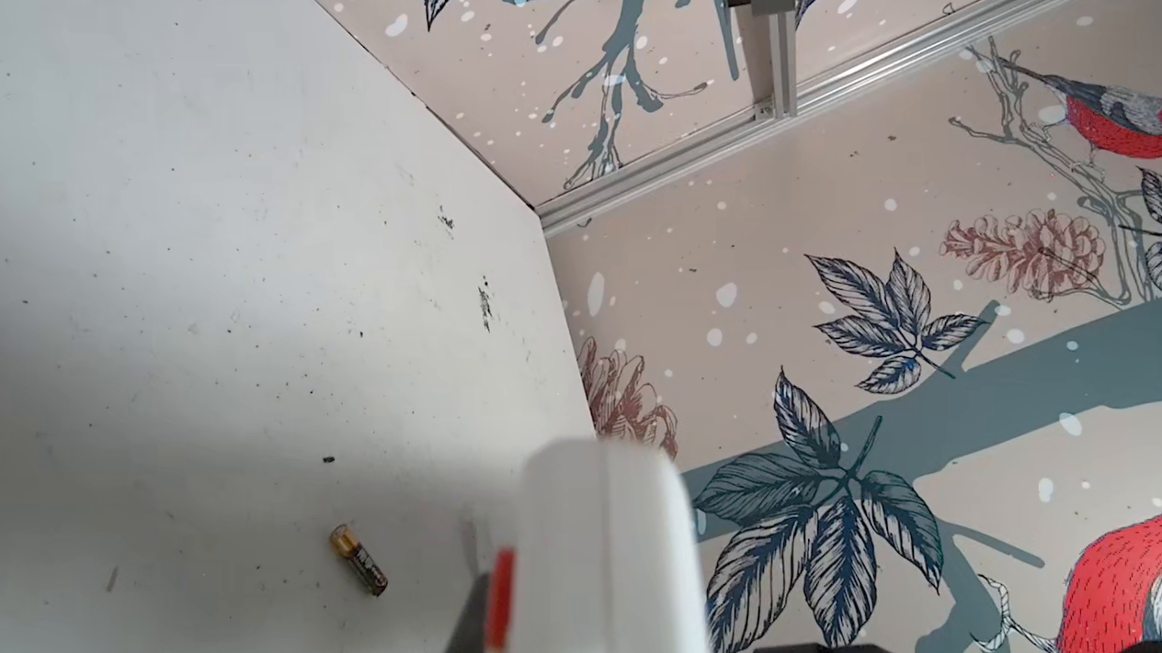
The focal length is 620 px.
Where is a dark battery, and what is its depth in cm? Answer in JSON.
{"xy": [345, 543], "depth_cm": 33.5}
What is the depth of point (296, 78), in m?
0.469
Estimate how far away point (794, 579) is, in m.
0.775
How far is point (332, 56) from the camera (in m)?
0.531
